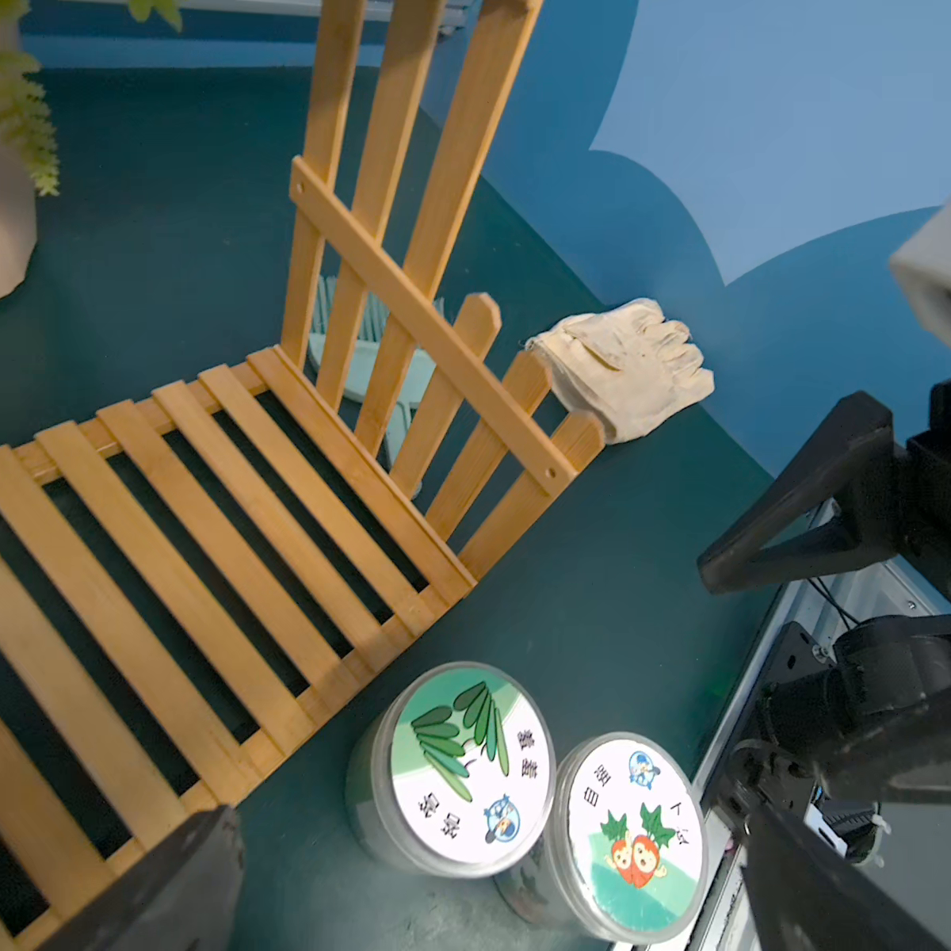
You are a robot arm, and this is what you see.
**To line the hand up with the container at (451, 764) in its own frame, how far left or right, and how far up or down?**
Move the gripper 1.7 cm to the left and 10.1 cm down.

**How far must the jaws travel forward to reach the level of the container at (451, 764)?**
The container at (451, 764): 9.6 cm.

